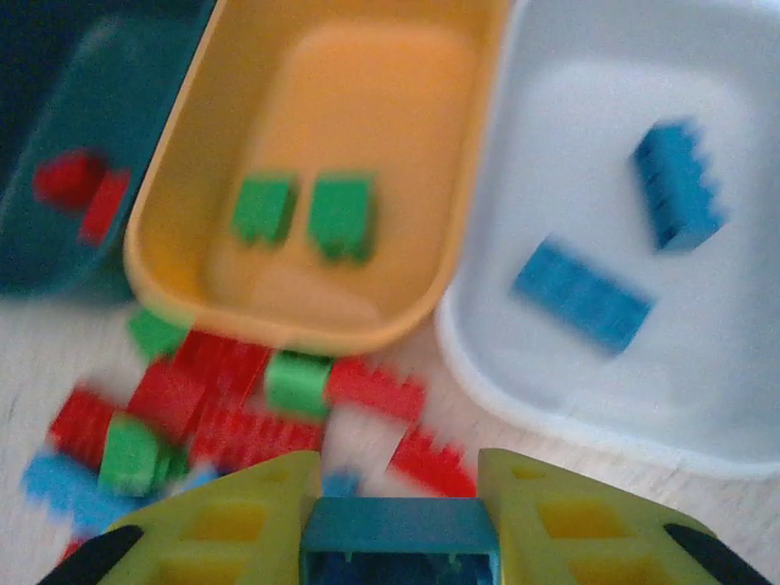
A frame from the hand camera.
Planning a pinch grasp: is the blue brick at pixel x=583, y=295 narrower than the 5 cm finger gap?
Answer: Yes
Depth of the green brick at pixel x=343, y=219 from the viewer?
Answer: ~25.3 cm
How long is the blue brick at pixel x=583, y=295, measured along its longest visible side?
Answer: ~6.2 cm
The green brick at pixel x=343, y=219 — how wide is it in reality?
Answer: ~3.5 cm
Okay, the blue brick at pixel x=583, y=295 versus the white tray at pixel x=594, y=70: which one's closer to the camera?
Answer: The blue brick
